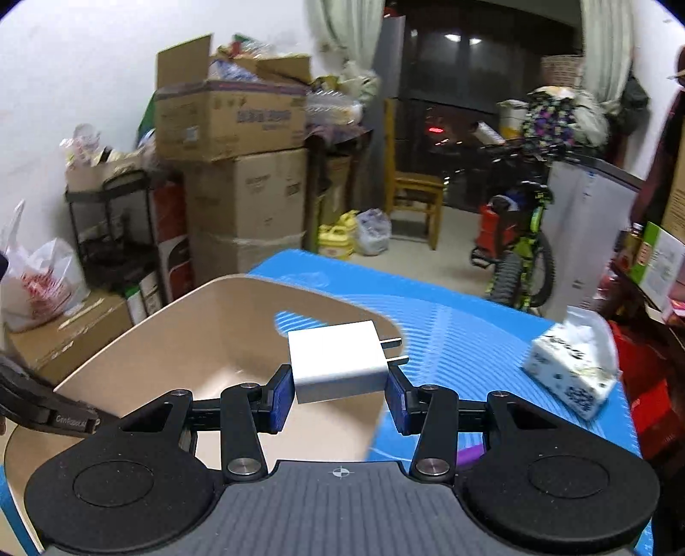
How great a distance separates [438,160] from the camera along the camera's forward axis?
279.8cm

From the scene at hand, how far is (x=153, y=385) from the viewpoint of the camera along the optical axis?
10.13 inches

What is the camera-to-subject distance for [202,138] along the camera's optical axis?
0.714 m

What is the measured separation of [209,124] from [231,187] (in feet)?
0.691

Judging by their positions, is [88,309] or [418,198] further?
[418,198]

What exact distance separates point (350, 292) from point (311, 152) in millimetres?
839

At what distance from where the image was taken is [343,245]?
1.520 meters

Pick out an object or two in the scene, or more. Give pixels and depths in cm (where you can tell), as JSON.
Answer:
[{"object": "tissue box", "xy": [572, 362], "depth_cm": 33.1}, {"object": "white plug adapter", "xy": [336, 362], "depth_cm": 12.8}, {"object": "wooden chair", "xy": [413, 193]}]

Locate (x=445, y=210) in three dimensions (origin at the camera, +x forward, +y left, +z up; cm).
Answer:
(289.2, -98.7, 88.3)

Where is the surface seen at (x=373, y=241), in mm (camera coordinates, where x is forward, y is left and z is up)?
(1775, -177, 339)

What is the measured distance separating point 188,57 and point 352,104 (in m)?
0.959

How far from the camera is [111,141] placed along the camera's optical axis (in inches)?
36.81

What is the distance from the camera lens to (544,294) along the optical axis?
4.185ft

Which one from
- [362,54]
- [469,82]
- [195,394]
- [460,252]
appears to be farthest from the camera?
[469,82]

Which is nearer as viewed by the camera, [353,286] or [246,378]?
[246,378]

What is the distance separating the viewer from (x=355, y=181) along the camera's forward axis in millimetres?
1863

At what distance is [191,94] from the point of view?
0.661 metres

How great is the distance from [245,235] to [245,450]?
987 millimetres
